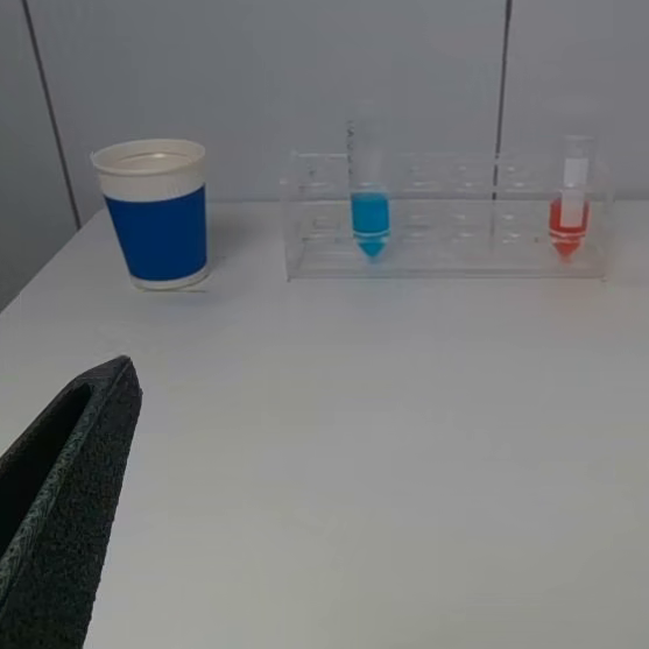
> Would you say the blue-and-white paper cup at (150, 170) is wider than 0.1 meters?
no
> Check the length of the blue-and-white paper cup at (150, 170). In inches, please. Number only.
4.4
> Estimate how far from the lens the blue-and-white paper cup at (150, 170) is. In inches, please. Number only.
19.6
